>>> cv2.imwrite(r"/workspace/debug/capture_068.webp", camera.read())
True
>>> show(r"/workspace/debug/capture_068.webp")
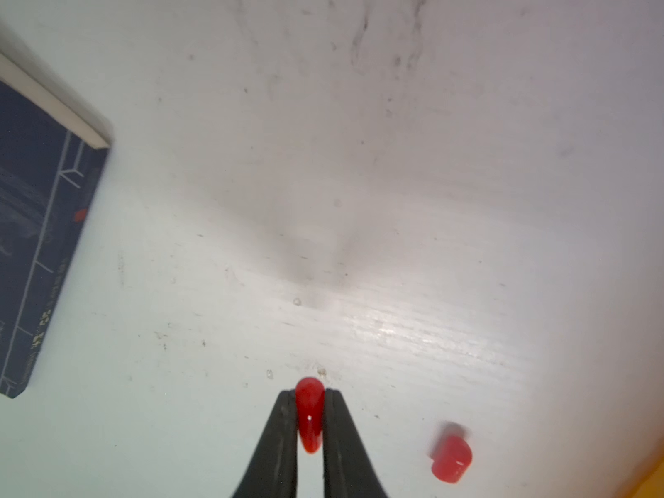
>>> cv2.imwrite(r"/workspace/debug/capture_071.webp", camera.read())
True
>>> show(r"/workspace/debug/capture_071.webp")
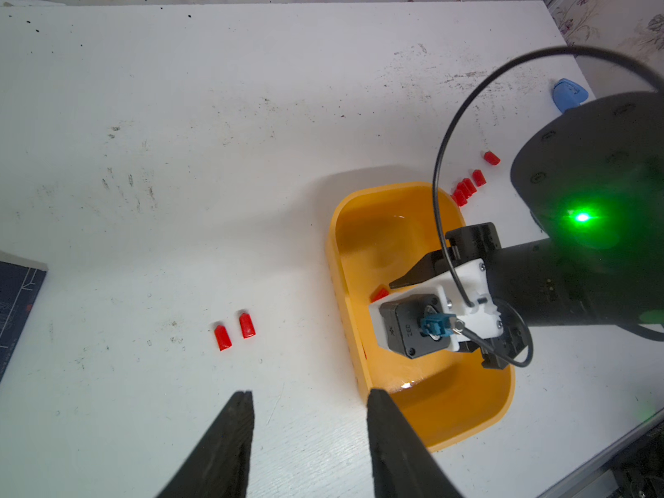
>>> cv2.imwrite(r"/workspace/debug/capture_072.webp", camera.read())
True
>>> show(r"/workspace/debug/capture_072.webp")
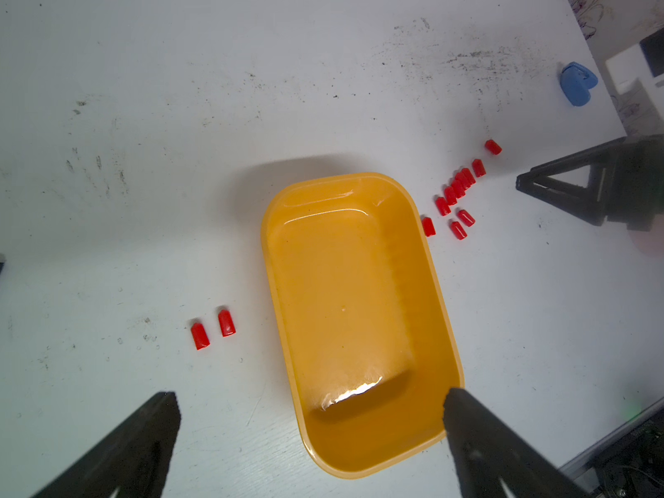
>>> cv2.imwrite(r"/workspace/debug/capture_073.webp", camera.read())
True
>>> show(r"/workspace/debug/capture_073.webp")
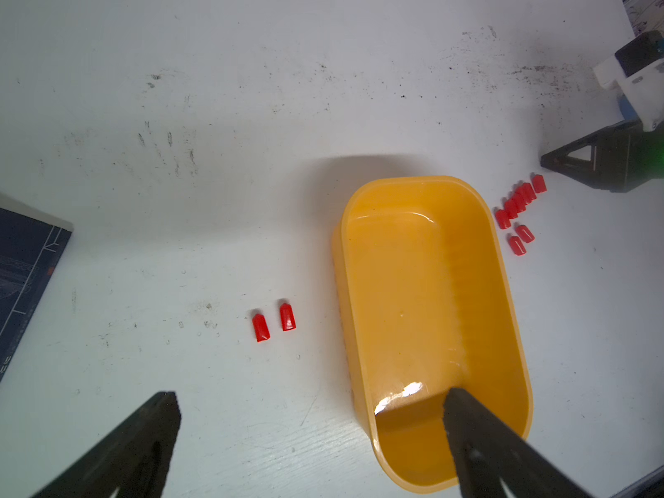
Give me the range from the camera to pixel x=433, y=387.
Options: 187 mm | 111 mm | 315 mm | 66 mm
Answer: 315 mm
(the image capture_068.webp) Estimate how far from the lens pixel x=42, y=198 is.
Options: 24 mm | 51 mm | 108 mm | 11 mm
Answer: 108 mm
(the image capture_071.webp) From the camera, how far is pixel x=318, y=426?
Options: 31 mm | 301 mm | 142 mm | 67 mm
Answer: 301 mm
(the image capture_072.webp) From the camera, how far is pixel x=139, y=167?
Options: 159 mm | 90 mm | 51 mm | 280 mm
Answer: 280 mm
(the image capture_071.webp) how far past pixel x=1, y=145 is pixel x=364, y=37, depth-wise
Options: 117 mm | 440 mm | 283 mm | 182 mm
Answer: 182 mm
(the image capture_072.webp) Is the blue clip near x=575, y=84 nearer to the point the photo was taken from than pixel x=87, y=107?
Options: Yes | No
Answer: No
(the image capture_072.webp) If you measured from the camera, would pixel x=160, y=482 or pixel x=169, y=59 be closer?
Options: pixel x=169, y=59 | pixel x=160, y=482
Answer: pixel x=160, y=482
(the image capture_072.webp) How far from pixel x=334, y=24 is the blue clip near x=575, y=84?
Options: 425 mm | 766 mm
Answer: 425 mm
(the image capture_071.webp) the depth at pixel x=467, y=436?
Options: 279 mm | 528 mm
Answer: 279 mm
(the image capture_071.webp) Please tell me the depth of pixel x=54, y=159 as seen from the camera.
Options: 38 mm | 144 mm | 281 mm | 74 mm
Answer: 281 mm
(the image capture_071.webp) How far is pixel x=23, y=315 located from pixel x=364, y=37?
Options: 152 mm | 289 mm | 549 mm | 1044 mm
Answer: 549 mm
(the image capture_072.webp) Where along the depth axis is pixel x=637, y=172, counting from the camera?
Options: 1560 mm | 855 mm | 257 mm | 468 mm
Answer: 257 mm
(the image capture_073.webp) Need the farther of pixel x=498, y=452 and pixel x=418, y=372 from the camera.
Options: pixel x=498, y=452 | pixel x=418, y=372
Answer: pixel x=418, y=372
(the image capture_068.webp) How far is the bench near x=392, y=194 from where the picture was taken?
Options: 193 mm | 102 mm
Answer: 102 mm
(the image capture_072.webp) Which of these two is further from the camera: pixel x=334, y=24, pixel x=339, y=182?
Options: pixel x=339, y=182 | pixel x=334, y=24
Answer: pixel x=334, y=24
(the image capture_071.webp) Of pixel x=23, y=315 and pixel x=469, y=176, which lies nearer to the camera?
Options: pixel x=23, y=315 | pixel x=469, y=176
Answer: pixel x=23, y=315
